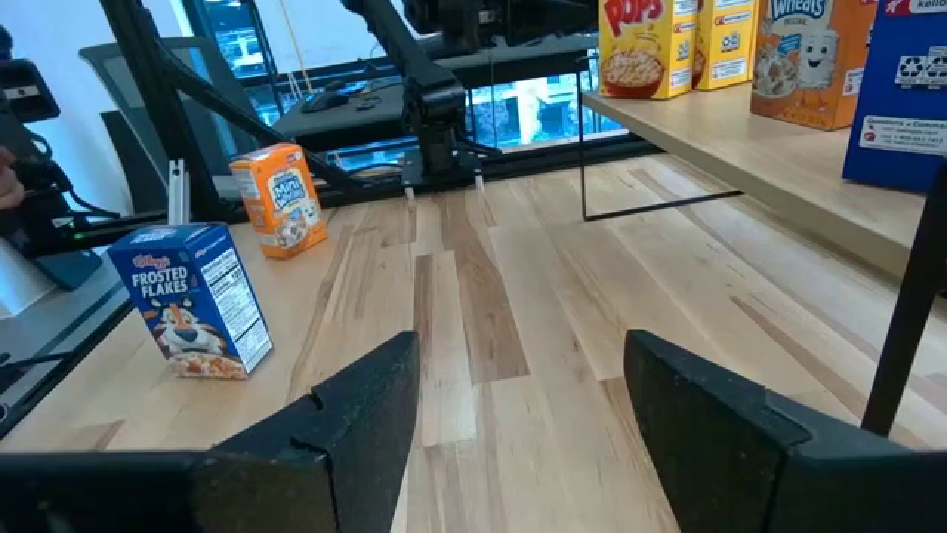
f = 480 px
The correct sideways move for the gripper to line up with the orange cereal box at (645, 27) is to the right.
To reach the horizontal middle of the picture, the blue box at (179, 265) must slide right.
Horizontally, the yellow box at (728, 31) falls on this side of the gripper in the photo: right
